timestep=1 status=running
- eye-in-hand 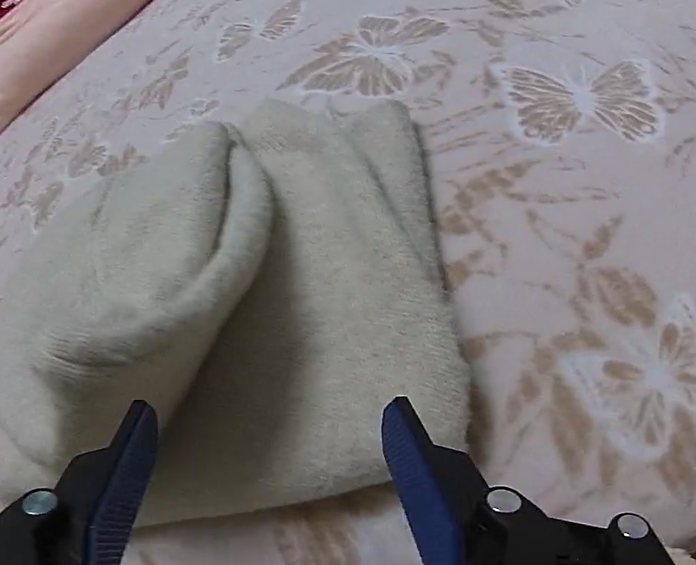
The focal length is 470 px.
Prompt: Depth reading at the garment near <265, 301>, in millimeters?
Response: 223 mm

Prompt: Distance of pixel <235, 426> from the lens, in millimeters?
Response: 192 mm

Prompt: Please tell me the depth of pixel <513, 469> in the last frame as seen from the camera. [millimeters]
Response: 164 mm

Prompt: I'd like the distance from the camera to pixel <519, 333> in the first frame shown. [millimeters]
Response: 190 mm

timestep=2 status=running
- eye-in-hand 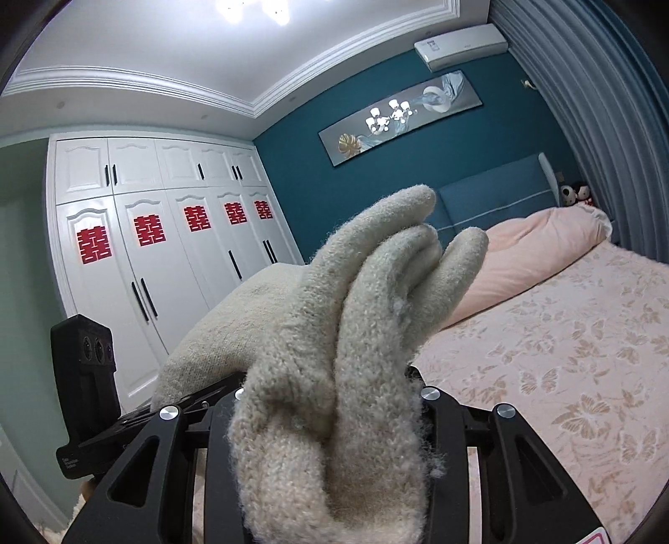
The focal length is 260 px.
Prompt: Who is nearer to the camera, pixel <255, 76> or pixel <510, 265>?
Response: Pixel <510, 265>

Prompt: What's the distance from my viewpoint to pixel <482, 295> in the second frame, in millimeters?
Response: 1001 mm

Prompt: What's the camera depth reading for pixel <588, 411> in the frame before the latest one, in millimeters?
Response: 164 mm

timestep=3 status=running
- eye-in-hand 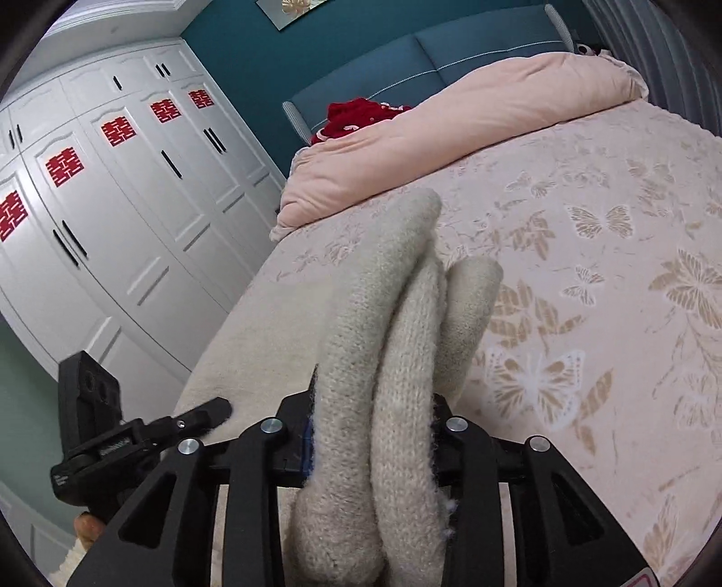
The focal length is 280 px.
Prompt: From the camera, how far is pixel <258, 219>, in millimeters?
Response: 1759 mm

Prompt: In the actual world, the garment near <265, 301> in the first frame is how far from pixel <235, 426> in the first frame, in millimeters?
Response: 62 mm

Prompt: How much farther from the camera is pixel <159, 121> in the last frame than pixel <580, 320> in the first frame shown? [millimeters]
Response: 894 mm

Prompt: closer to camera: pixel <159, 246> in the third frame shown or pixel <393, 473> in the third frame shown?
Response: Pixel <393, 473> in the third frame shown

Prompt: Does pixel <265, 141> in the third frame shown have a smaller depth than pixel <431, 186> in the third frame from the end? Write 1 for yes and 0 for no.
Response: 0

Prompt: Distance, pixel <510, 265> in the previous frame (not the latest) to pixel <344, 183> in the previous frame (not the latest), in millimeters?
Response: 1568 mm

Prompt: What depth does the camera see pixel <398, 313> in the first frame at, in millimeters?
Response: 193 mm

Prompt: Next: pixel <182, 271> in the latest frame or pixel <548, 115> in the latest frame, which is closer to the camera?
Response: Pixel <548, 115> in the latest frame

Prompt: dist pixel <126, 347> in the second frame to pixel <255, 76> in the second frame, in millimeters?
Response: 2242 mm

